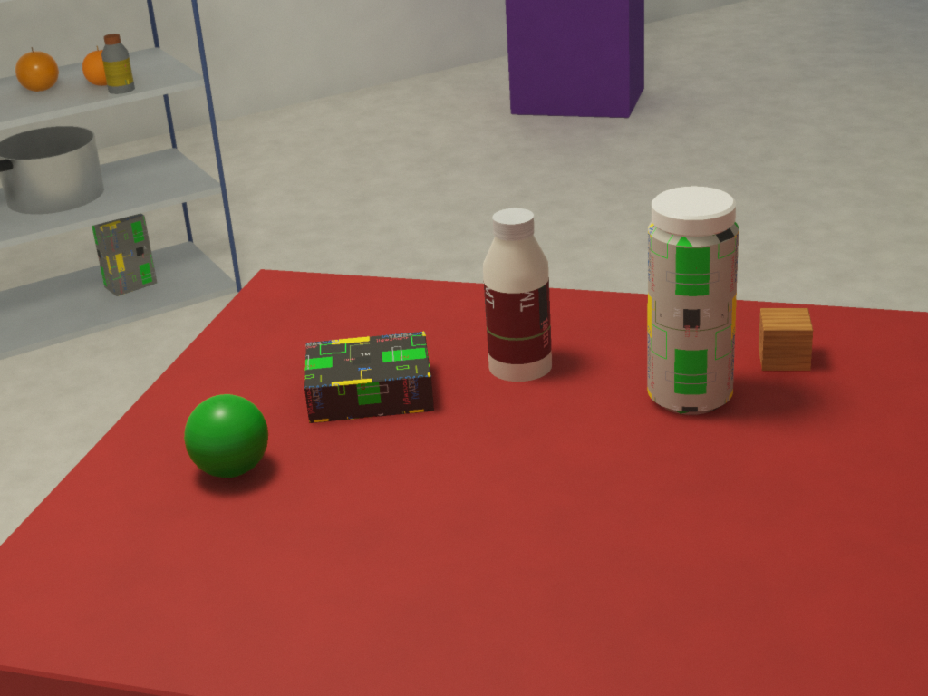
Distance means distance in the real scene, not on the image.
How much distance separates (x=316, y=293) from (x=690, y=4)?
369.4 cm

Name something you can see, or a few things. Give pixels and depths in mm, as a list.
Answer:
- block (785, 339): 996 mm
- ball (226, 436): 895 mm

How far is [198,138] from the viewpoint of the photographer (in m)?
3.770

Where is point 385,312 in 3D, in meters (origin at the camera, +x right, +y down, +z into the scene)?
(-0.066, -0.030, 1.139)

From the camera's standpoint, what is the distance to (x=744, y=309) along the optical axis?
1.102 metres

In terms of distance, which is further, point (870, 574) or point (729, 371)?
point (729, 371)

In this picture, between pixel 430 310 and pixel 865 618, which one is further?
pixel 430 310

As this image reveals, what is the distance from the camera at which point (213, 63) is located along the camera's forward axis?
3.814m

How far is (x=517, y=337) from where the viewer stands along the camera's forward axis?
1003mm

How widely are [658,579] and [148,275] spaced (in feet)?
7.346

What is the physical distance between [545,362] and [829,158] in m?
2.506

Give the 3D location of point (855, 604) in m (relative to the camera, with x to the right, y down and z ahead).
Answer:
(0.224, 0.146, 0.772)

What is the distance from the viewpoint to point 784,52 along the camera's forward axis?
13.583 feet

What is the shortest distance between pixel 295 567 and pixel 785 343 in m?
0.403

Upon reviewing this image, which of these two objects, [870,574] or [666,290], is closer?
[870,574]

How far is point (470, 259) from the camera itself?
2.936 meters

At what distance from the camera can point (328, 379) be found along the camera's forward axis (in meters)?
0.980

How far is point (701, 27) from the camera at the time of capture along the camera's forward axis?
443.8cm
